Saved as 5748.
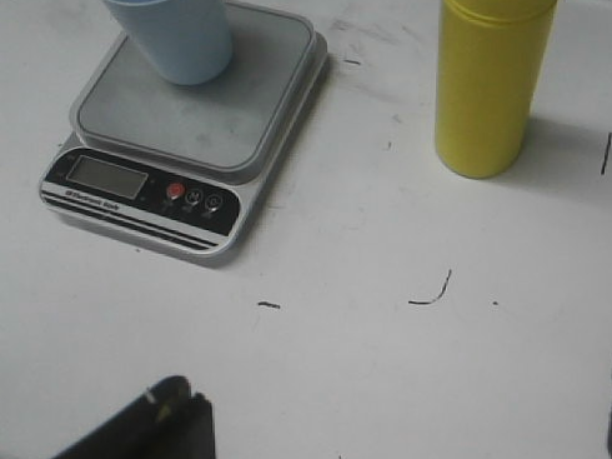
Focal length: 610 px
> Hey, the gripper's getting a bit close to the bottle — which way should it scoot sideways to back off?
left
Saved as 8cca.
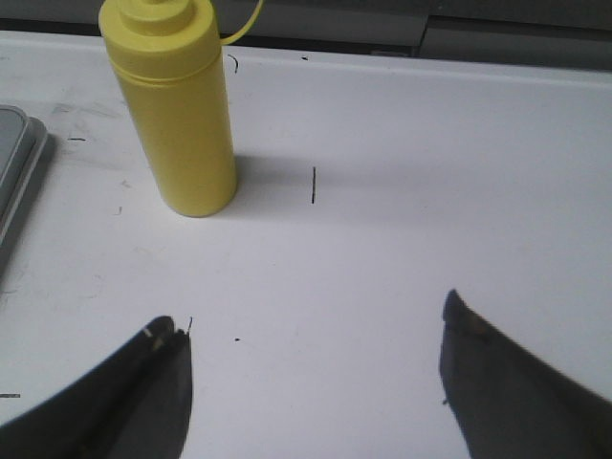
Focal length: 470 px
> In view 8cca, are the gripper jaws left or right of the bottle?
right
